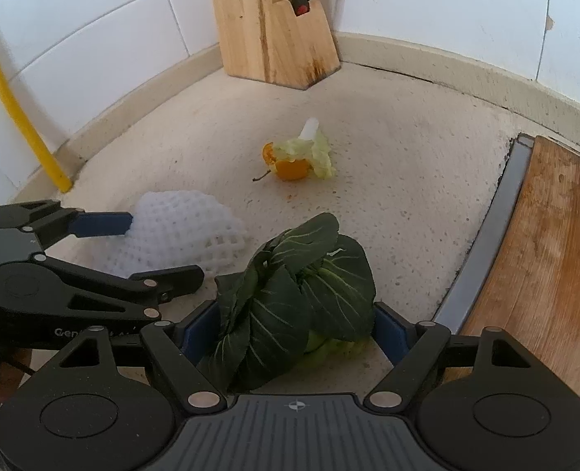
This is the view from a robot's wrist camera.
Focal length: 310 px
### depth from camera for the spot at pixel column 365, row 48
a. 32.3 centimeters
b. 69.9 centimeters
a.

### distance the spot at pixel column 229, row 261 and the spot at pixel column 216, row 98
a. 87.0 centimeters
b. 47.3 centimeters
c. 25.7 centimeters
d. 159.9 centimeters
c.

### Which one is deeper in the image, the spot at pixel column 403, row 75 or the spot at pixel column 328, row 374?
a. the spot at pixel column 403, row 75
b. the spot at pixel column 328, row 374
a.

